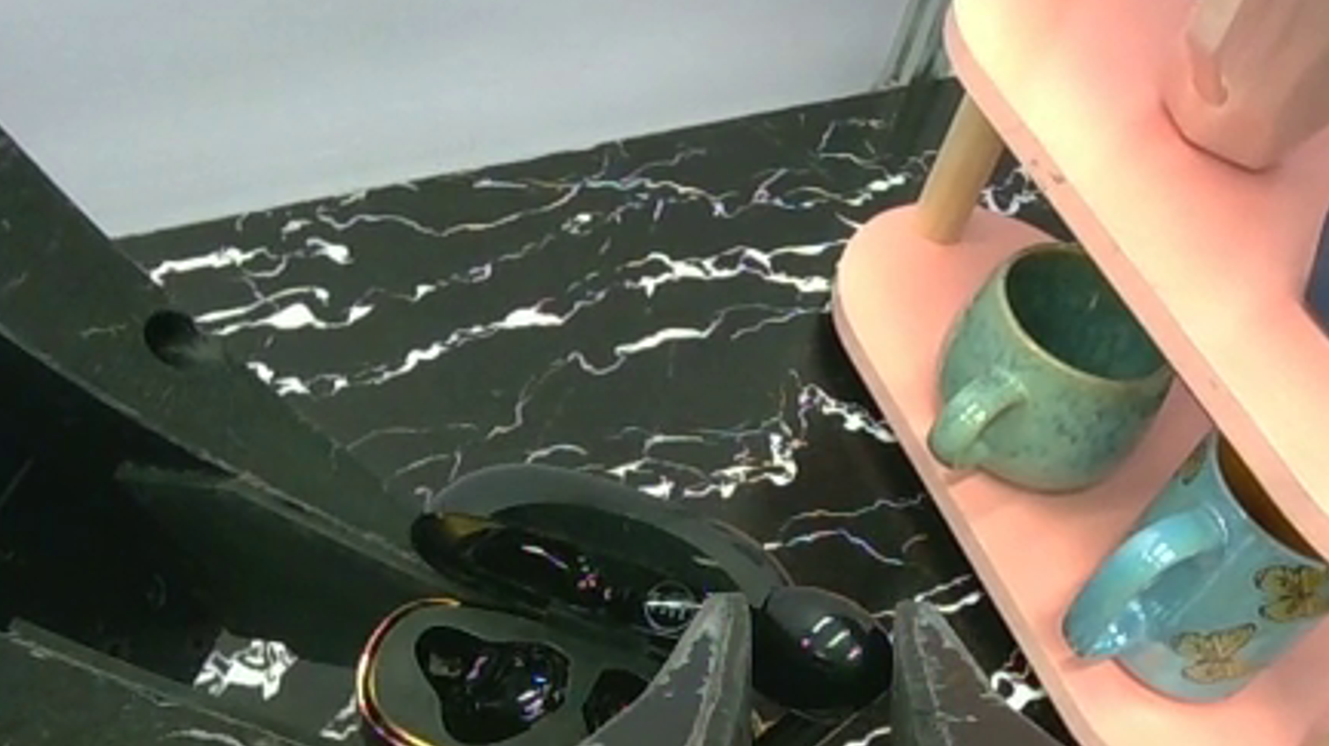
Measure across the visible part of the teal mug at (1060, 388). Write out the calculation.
Real size ≈ 9.8 cm
Endpoints: (959, 320), (1137, 440)
Size in pixels = √((1137 - 959)² + (440 - 320)²) = 215 px
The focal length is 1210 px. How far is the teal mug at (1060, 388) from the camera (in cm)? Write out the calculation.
Distance = focal length · real size / size in pixels = 1210 · 9.8 / 215 = 55.2 cm
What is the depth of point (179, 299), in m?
0.549
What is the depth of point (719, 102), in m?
0.795
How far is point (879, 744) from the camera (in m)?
0.512
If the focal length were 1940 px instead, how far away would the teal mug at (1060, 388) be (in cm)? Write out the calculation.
Distance = focal length · real size / size in pixels = 1940 · 9.8 / 215 = 88.4 cm
